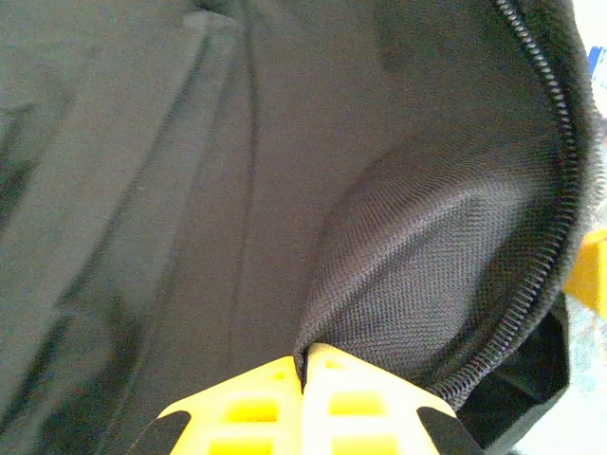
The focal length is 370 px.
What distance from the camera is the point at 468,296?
0.346ft

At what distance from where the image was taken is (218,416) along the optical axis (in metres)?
0.07

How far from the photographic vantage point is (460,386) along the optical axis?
0.310 ft

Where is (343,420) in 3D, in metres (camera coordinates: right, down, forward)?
(0.007, 0.031, 0.060)

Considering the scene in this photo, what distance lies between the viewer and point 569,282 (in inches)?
6.82

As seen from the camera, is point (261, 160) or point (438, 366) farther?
point (261, 160)

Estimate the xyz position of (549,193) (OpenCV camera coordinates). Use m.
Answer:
(0.070, -0.010, 0.104)

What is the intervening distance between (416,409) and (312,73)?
0.591ft

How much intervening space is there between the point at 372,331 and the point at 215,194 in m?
0.13

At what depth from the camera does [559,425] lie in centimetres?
23.6

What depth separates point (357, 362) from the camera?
8.0 cm

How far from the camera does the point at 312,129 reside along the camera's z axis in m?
0.20

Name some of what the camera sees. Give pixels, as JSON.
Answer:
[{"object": "zip", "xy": [565, 190]}]

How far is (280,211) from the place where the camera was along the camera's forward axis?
7.64 inches

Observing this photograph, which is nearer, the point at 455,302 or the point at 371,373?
the point at 371,373

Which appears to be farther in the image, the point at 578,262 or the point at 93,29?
the point at 93,29

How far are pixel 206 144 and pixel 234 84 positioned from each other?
0.125 ft
